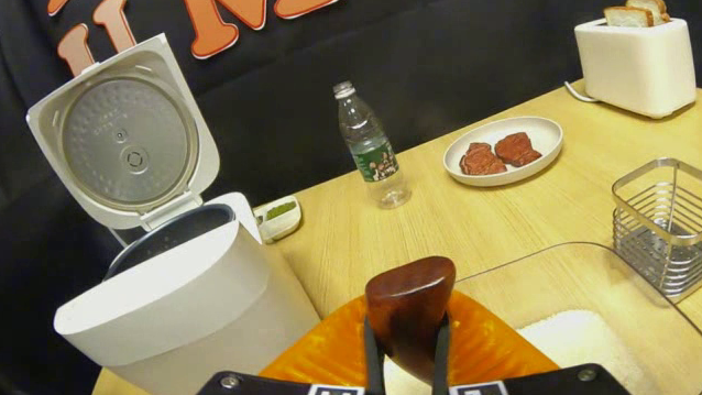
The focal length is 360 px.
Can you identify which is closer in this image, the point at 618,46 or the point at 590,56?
the point at 618,46

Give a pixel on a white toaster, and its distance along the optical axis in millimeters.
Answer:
(634, 61), 335 millimeters

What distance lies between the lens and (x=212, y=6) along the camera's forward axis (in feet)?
1.935

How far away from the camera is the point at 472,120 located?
0.712 meters

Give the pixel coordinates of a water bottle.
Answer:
[369, 143]

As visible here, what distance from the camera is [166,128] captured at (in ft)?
1.395

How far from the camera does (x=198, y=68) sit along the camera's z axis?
0.665 meters

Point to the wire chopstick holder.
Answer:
[675, 222]

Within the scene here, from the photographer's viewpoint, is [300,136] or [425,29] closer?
[425,29]

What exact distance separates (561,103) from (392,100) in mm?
346

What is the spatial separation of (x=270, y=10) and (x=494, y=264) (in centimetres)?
64.8

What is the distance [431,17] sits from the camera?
1.972 feet

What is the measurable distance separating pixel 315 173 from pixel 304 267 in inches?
13.35

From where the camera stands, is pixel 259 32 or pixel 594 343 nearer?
pixel 594 343

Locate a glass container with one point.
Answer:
(664, 391)

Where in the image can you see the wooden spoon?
(410,294)

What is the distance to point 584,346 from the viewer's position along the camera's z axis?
17.8 cm

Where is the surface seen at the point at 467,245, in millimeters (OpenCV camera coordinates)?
(126, 64, 373)

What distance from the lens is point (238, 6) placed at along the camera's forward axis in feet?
1.941

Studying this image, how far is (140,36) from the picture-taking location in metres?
0.621

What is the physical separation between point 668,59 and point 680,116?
0.316 ft

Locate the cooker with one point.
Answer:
[185,297]

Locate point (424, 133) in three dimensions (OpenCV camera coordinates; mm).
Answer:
(157, -154, 733)
